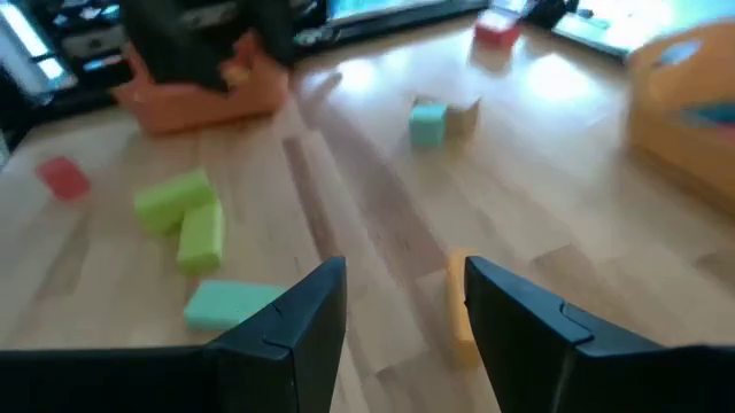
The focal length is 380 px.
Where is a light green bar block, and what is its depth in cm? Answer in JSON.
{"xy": [202, 227], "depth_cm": 29.5}
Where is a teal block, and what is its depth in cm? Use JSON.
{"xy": [427, 124], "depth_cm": 35.0}
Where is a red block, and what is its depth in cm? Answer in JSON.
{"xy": [60, 172], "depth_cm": 35.9}
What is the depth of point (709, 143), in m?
0.26
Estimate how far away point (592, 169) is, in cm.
31.6
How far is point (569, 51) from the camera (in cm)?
48.9
